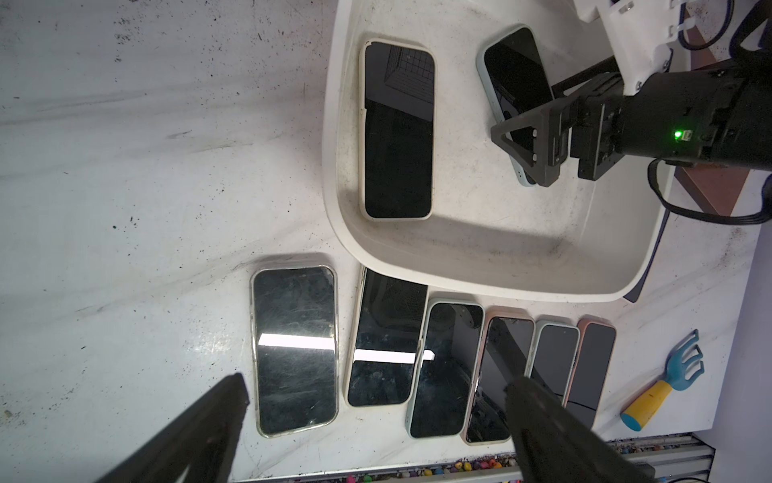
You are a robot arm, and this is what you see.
| gripper opening for the cream-cased phone | 68 millimeters |
| farther from lens, the storage box or the pale blue case | The pale blue case |
